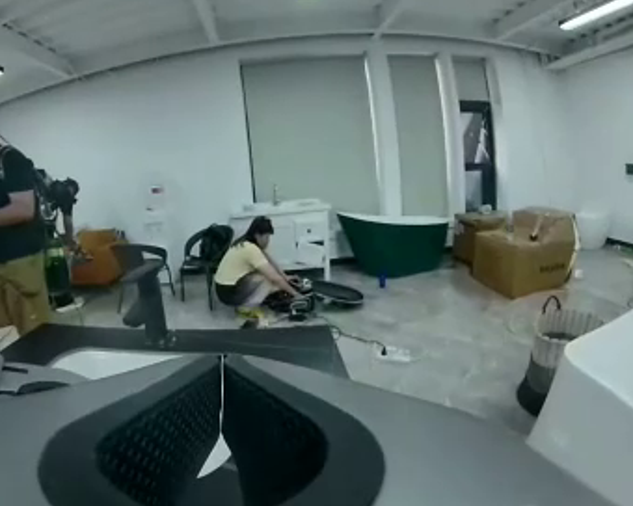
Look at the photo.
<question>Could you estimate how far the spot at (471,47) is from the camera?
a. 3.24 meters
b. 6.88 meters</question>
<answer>a</answer>
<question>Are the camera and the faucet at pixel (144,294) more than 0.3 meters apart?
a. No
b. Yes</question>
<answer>b</answer>
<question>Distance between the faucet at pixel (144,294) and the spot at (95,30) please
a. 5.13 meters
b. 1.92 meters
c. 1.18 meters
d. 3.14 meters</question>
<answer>d</answer>
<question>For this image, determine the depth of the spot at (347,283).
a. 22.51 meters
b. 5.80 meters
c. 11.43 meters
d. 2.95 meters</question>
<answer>d</answer>
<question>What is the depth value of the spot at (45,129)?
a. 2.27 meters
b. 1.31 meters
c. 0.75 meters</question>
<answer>a</answer>
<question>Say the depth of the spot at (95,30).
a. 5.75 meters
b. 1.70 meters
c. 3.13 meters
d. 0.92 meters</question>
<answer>b</answer>
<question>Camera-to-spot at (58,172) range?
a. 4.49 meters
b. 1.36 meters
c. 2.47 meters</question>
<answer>c</answer>
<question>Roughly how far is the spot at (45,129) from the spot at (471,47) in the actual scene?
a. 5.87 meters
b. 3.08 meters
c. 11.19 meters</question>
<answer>a</answer>
